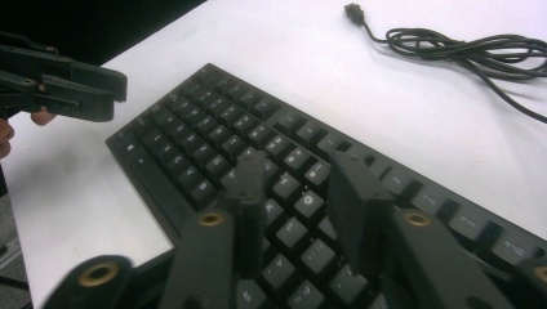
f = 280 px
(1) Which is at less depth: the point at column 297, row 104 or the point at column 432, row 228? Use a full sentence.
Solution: In the comparison between the point at column 297, row 104 and the point at column 432, row 228, the closer to the camera is the point at column 432, row 228.
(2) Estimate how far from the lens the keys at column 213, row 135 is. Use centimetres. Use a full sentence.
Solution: Measured from the camera, the keys at column 213, row 135 are 21.7 cm away.
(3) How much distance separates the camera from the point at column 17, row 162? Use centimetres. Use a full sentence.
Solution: The camera is separated from the point at column 17, row 162 by 29.1 cm.
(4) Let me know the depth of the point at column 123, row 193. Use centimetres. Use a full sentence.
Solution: The point at column 123, row 193 lies at roughly 22.8 cm from the camera.
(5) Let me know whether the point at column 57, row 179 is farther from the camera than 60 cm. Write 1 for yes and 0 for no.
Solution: 0
